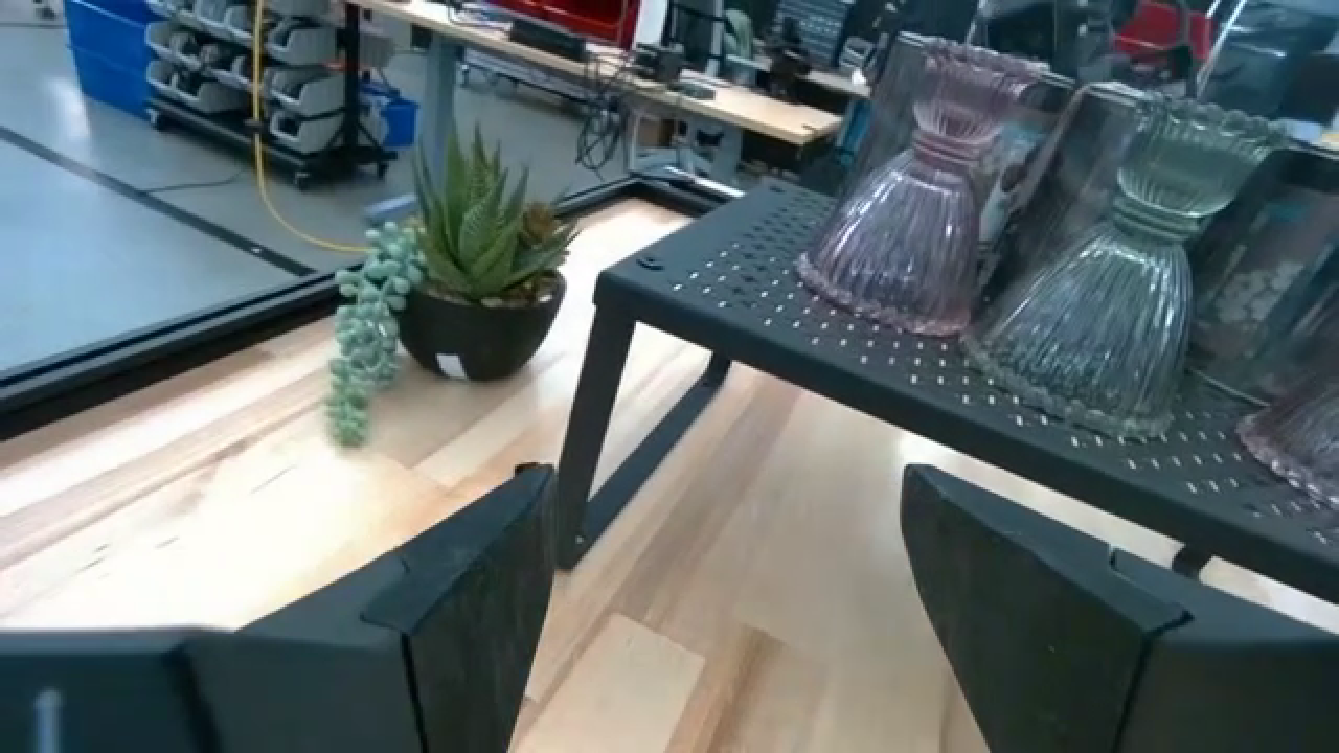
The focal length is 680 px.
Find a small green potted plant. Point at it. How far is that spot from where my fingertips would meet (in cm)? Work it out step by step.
Where the fingertips would meet: at (738, 501), depth ≈ 11.0 cm
Small green potted plant: at (452, 291), depth ≈ 35.6 cm
Forward = object depth - fingertip depth = 35.6 - 11.0 = 24.6 cm
Right of the fingertips ≈ -12.7 cm
Down from the fingertips ≈ -6.7 cm
Straight-line distance = √(forward² + right² + down²) = √(24.6² + (-12.7)² + (-6.7)²) = 28.5 cm
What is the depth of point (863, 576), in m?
0.327
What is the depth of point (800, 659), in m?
0.274
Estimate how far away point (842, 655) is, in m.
0.281
